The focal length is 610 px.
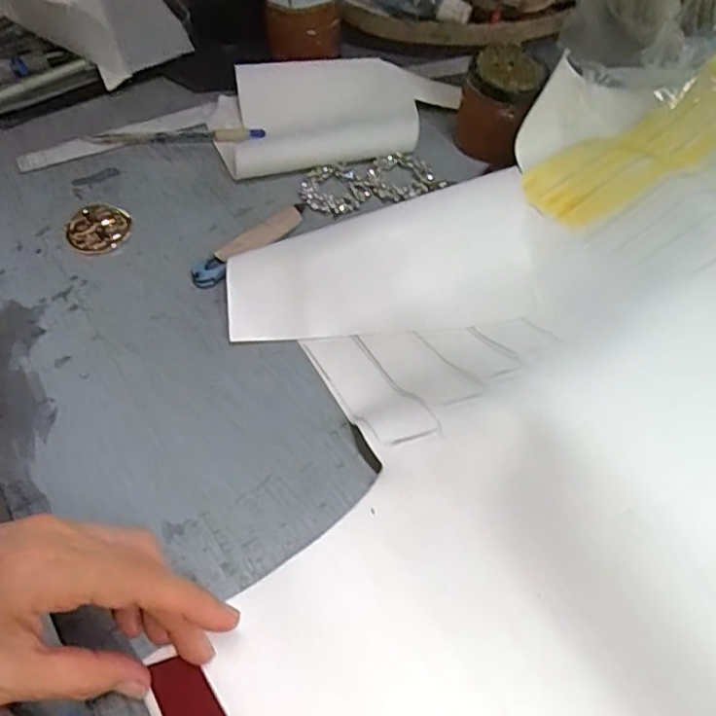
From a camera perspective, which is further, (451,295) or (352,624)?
(451,295)

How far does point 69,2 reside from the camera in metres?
0.465

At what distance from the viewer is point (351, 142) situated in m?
0.478

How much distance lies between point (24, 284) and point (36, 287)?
0.010m

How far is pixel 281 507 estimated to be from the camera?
0.338m

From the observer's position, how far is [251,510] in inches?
13.28

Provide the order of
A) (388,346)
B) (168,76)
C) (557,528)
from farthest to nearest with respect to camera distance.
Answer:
(168,76)
(388,346)
(557,528)

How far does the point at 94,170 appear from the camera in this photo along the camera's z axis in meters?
0.479

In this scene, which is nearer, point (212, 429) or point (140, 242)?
point (212, 429)

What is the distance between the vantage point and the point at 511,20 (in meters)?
0.544

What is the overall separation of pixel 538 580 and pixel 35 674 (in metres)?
0.230

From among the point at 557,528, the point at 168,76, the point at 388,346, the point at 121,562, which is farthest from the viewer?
the point at 168,76

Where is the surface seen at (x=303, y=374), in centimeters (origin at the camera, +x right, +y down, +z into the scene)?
(-3.5, 1.0, 38.4)

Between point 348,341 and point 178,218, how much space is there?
0.169m

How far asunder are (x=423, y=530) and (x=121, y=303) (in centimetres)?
25.0

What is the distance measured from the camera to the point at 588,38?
541mm

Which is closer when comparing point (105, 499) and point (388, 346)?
point (105, 499)

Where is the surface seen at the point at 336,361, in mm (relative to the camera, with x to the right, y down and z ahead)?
(-14, 2, 389)

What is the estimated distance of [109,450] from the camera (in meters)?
0.356

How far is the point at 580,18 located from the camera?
0.526 m

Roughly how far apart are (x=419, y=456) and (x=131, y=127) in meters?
0.365

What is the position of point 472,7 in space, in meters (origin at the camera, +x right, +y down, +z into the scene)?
(0.099, -0.305, 0.527)

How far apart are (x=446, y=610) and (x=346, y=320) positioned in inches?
7.23
